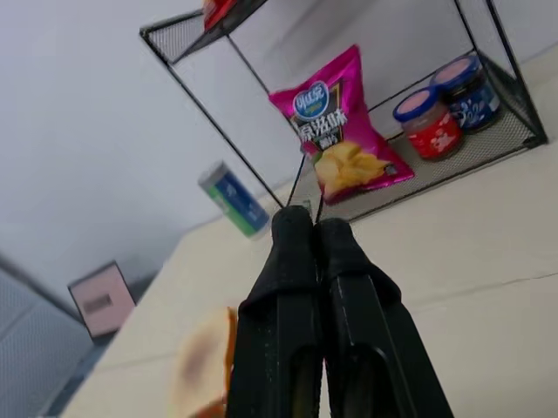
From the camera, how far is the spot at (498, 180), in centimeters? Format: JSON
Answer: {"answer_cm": 34.9}
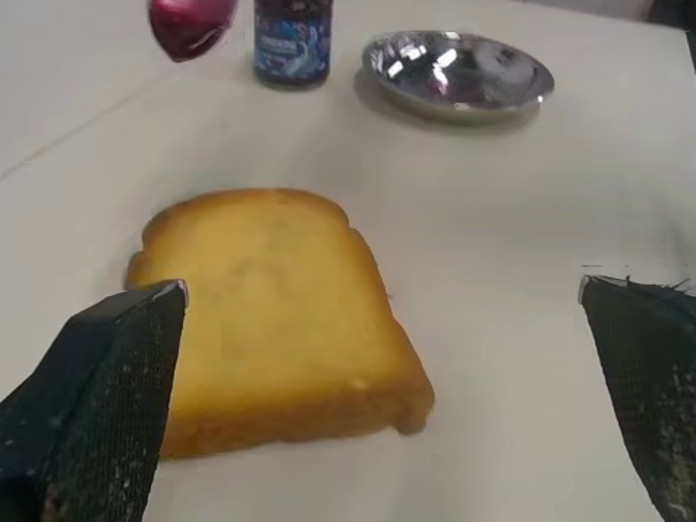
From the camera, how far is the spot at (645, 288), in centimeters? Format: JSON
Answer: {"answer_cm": 8.2}
